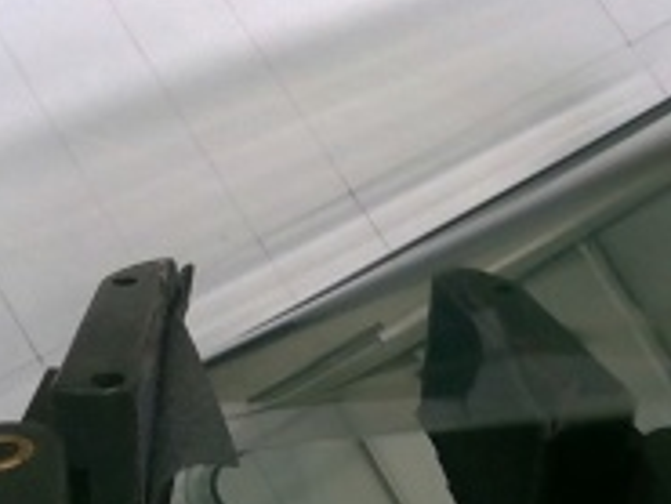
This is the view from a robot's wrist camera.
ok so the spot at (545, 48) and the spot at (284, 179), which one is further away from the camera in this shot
the spot at (545, 48)

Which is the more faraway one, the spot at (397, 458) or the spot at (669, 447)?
the spot at (397, 458)

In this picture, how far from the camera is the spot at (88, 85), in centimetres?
~19.0 centimeters

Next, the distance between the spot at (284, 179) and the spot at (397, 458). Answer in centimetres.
~7.4 centimeters

